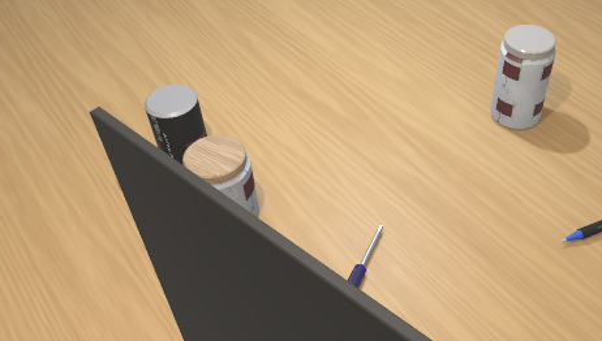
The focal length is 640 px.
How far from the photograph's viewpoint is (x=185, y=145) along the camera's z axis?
0.958 metres

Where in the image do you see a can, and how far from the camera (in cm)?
(175, 119), 92.1 cm

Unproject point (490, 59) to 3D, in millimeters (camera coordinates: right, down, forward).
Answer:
(343, -203, 1132)

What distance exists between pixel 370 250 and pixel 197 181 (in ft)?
1.550

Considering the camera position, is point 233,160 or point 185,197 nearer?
point 185,197

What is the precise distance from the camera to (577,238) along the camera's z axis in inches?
32.61

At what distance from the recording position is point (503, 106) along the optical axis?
38.37 inches

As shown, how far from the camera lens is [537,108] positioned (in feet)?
3.173

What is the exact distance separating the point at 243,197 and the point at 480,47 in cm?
57.3

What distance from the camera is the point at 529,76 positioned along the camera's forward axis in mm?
916

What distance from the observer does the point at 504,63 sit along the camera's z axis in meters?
0.929

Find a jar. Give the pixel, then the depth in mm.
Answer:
[523,76], 918 mm

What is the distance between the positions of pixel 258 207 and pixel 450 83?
1.366ft

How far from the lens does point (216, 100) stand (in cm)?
110.5

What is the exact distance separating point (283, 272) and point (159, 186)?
120mm

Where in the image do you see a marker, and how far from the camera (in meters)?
[592, 229], 0.829 meters

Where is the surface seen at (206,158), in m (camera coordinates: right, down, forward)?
(-0.119, -0.016, 0.835)

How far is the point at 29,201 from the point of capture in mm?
975
